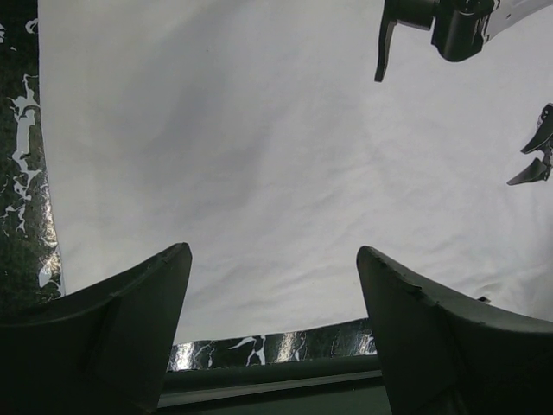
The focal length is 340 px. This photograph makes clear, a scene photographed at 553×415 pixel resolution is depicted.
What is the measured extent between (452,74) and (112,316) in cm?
28.2

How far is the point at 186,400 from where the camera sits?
10.97 inches

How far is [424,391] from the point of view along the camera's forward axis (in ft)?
0.272

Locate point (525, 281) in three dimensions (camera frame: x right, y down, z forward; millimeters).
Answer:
(292, 83, 392)

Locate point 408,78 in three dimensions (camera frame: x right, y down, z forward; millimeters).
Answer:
(96, -97, 246)

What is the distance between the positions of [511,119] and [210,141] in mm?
268

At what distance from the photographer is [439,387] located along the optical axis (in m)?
0.076

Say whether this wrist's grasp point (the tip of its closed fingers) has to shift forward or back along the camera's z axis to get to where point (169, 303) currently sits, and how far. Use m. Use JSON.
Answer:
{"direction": "back", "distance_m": 0.027}

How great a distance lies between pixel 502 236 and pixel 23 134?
411 mm

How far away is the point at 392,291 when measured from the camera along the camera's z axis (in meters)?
0.106

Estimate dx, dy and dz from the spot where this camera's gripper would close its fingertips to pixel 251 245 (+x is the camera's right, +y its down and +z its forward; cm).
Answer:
(-1.8, 0.6, 9.8)

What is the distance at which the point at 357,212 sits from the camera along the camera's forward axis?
271 millimetres

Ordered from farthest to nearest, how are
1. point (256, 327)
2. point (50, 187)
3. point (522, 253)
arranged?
1. point (522, 253)
2. point (256, 327)
3. point (50, 187)

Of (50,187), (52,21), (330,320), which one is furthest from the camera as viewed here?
(330,320)

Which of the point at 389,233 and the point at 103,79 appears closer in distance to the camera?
the point at 103,79

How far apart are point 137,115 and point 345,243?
18.0 cm

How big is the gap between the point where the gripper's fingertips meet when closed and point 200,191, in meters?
0.092

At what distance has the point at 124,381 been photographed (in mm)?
88

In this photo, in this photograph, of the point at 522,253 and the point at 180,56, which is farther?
the point at 522,253

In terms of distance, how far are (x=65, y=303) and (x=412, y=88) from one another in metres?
0.255

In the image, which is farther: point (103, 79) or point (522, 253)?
point (522, 253)

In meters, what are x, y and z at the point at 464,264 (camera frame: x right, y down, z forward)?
(0.190, 0.054, 0.341)

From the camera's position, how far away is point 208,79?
199mm

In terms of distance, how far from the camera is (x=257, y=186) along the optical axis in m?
0.233

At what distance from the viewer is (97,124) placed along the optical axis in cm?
18.6

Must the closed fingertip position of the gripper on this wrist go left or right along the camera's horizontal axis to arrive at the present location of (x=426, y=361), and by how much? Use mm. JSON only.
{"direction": "right", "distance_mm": 39}

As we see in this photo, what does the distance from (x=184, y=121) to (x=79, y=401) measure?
16.2cm
